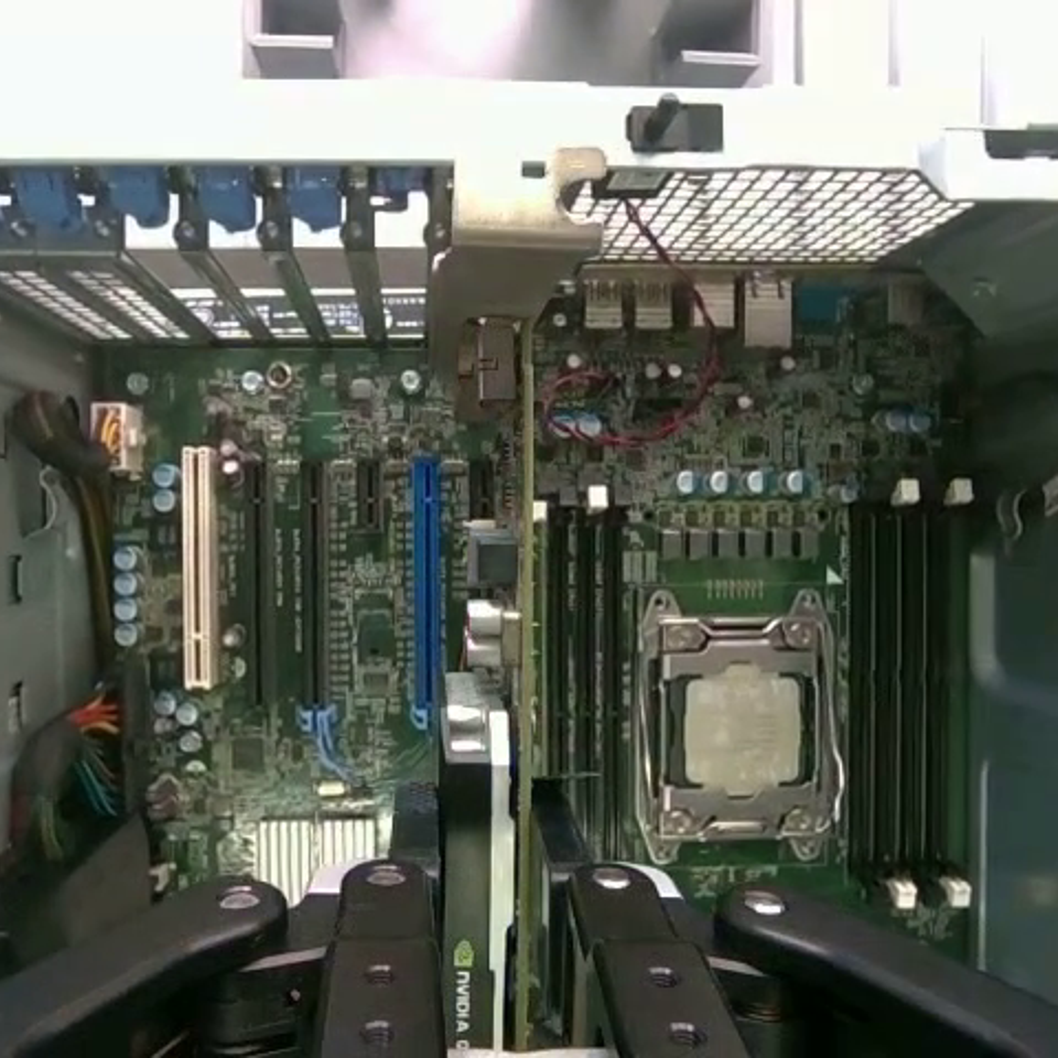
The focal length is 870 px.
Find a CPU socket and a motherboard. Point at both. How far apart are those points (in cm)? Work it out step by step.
CPU socket: pixel (737, 743), depth ≈ 31.9 cm
Motherboard: pixel (746, 505), depth ≈ 32.4 cm
Gap across the image ≈ 8.8 cm
Depth gap = 32.4 - 31.9 = 0.5 cm
Distance = √(gap across the image² + depth gap²) = √(8.8² + 0.5²) = 8.8 cm
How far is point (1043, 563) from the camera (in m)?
0.293
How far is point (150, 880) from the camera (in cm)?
30.4
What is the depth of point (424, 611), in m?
0.318
